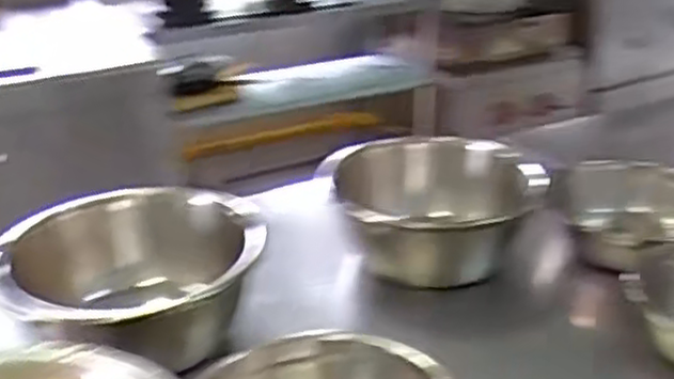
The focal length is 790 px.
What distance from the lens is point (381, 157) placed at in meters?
1.193

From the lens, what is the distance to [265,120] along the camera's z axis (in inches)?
116.39

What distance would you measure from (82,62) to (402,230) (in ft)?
5.754

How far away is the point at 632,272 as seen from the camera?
103.4cm

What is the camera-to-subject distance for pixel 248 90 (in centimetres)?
268.4

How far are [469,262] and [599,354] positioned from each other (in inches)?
8.00

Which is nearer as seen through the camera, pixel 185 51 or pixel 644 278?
pixel 644 278

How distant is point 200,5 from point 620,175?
185.8 centimetres

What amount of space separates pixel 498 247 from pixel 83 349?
52.8cm

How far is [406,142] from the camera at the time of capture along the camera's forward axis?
122.6cm

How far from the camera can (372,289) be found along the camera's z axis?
108.3 cm

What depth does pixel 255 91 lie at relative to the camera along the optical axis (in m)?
2.711

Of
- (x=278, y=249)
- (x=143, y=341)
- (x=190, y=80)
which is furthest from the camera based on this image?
(x=190, y=80)

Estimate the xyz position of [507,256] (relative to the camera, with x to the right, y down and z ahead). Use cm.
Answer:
(23.1, 9.1, 106.3)

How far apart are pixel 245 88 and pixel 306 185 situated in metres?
1.342

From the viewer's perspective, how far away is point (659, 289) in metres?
1.022

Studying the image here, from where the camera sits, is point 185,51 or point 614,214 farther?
point 185,51

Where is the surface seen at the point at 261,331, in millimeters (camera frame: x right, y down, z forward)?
(-103, 194, 1082)

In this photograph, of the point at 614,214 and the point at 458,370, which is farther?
the point at 614,214

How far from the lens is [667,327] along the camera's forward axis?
0.854 meters

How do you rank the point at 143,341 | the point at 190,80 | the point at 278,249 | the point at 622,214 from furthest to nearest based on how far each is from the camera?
the point at 190,80 > the point at 622,214 > the point at 278,249 > the point at 143,341

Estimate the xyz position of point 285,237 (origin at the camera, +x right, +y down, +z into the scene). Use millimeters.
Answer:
(-72, 68, 1121)

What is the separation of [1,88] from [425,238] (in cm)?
153.6
